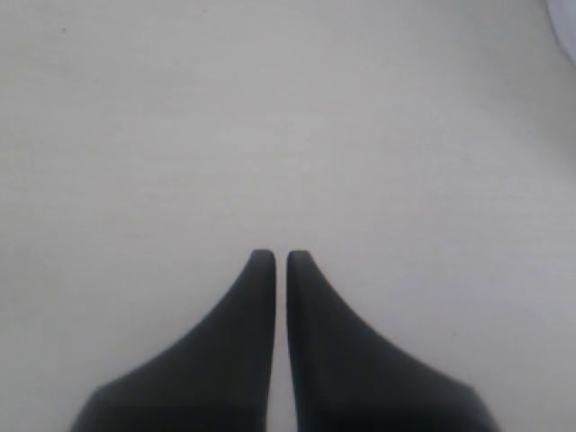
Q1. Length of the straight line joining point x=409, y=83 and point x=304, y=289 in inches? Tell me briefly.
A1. About 4.3 inches.

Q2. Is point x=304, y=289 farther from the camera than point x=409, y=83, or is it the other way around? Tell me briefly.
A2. point x=409, y=83

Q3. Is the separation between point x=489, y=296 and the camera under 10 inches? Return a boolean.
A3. true

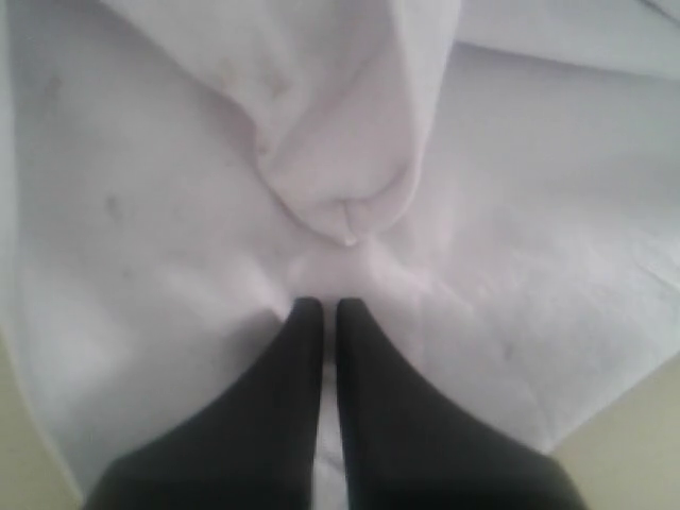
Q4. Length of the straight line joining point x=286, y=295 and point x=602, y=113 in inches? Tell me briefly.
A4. About 4.1 inches.

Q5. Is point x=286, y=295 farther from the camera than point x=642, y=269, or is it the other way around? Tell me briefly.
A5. point x=642, y=269

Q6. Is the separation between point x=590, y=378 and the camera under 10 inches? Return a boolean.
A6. true

